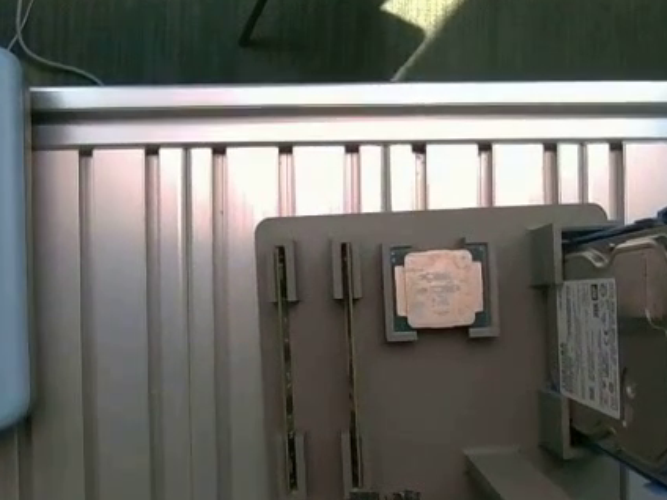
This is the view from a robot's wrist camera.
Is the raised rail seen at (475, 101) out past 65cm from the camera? no
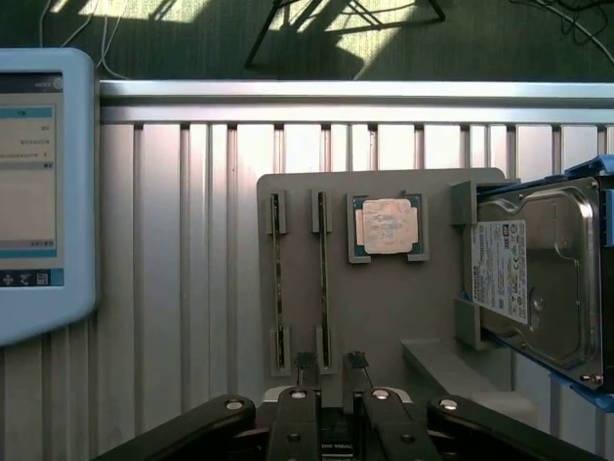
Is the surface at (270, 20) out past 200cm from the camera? no
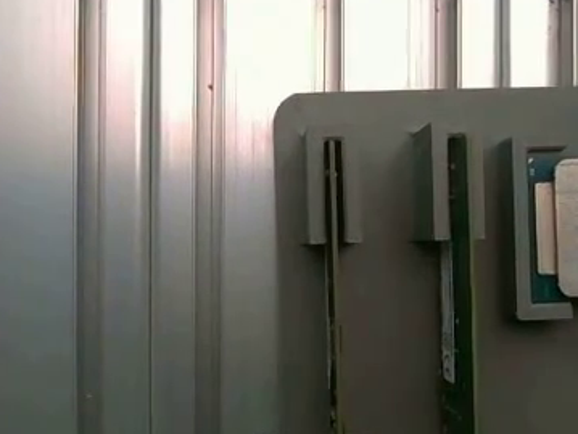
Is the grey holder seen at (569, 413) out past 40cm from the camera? no
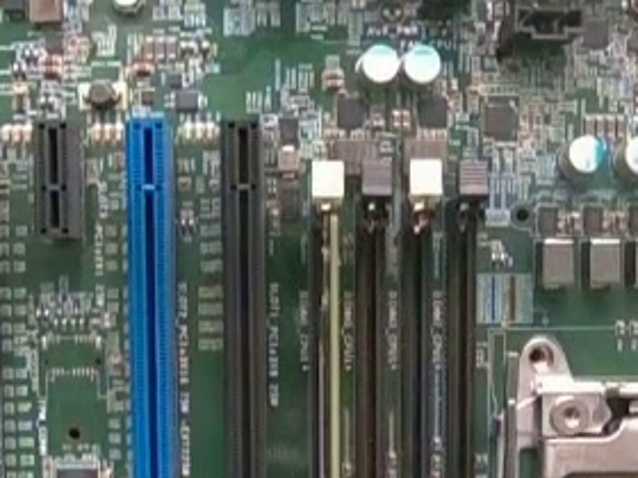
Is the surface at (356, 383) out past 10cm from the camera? yes
